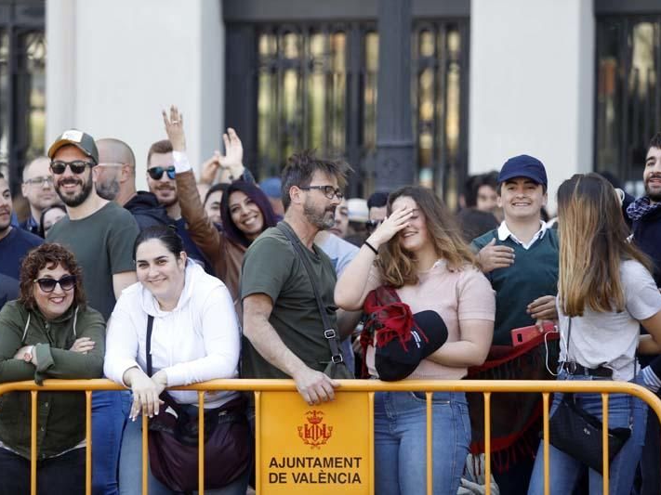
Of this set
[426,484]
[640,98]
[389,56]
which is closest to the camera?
[426,484]

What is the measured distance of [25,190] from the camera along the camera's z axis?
55.5 feet

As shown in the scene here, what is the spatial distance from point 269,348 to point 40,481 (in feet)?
4.41

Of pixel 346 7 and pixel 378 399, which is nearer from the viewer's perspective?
pixel 378 399

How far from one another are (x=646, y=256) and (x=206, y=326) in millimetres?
1946

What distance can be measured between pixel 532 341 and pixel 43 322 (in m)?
2.27

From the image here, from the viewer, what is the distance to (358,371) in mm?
14415

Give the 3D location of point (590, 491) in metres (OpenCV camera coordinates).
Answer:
(1.12, 1.05, 10.62)

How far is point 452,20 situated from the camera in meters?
23.4

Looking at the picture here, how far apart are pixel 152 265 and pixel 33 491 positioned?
3.70 ft

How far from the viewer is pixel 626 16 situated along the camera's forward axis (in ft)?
75.5

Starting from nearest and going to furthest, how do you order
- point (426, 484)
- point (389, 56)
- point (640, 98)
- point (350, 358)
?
point (426, 484), point (350, 358), point (389, 56), point (640, 98)

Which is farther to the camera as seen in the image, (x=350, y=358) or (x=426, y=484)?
(x=350, y=358)

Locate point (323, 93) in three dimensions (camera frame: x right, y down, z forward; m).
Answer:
(-0.07, -1.50, 24.02)

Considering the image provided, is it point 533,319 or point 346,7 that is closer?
point 533,319

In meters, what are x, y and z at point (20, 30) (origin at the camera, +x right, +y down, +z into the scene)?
(-3.16, -2.22, 25.23)

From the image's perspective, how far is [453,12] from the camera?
23320mm

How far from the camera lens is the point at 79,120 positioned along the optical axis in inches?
939

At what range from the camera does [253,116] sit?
2445 centimetres

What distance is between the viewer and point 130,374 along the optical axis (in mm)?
10487

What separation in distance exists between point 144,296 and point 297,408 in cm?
98

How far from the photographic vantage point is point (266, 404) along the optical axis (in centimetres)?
1058

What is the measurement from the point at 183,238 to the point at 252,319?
3102 millimetres
